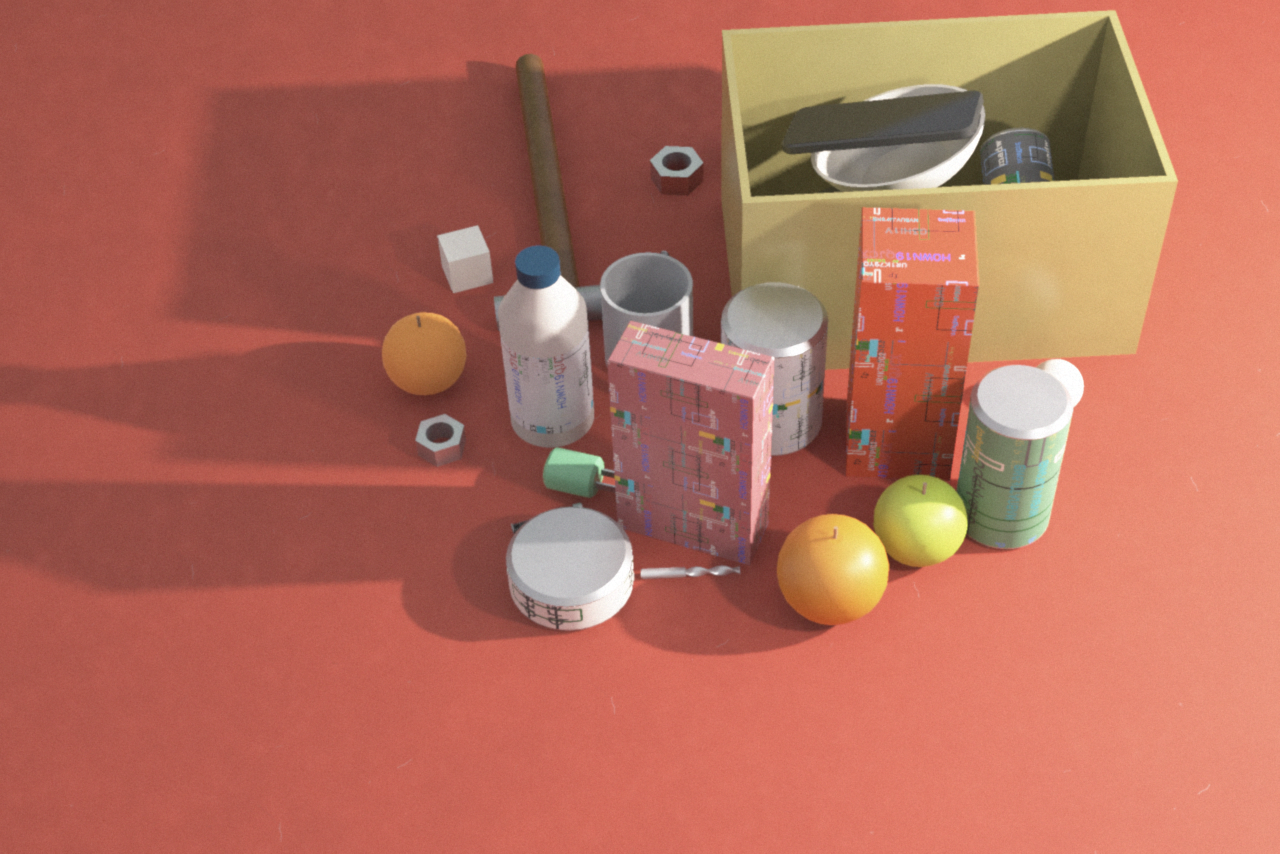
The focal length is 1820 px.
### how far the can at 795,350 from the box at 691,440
about 11.3 centimetres

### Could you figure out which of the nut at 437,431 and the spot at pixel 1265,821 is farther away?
the nut at 437,431

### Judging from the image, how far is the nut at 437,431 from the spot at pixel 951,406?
about 37.4 centimetres

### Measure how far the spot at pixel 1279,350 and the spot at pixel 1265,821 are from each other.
about 41.2 centimetres

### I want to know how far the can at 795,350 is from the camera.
about 124.5 centimetres

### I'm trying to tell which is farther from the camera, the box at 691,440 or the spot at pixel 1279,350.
the spot at pixel 1279,350

